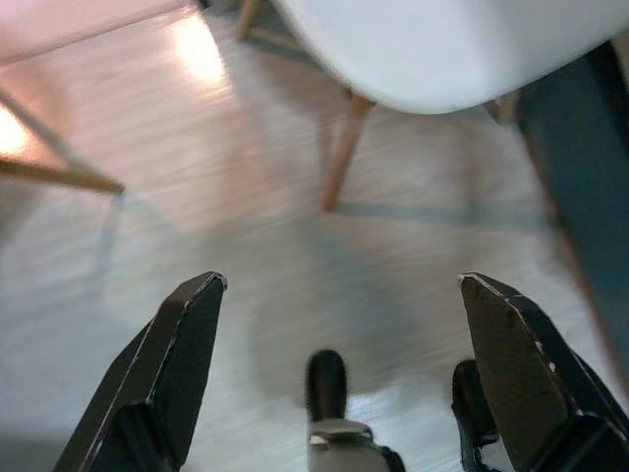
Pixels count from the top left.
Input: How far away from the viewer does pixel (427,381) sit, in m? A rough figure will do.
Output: 0.64 metres or so.
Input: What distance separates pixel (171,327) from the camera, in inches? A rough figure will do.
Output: Depth: 3 inches.
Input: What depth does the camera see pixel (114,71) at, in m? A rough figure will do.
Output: That's 0.80 metres.
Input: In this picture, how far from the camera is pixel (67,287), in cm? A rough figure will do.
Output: Looks like 69 centimetres.
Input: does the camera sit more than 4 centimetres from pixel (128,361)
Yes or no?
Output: Yes.
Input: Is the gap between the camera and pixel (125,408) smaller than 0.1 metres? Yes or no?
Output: Yes.
